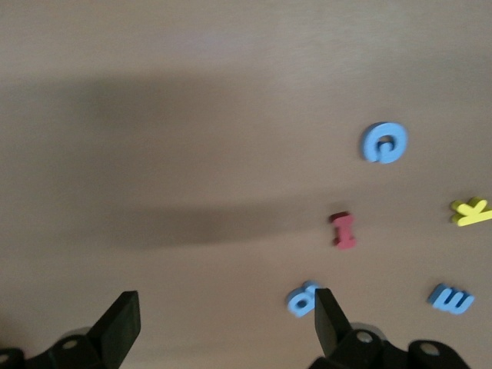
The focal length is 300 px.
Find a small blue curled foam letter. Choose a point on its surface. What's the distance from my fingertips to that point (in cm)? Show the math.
Where the fingertips would meet: at (228, 294), depth ~ 16.4 cm
Small blue curled foam letter: at (387, 151), depth ~ 23.1 cm
Ahead = object depth - fingertip depth = 23.1 - 16.4 = 6.7 cm
Right of the fingertips ~ 11.9 cm
Down from the fingertips ~ -8.6 cm
Total distance = sqrt(ahead**2 + right**2 + down**2) = sqrt(6.7**2 + 11.9**2 + (-8.6)**2) = 16.1 cm
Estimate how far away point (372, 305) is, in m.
0.29
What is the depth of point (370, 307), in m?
0.29
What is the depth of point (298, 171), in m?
0.24
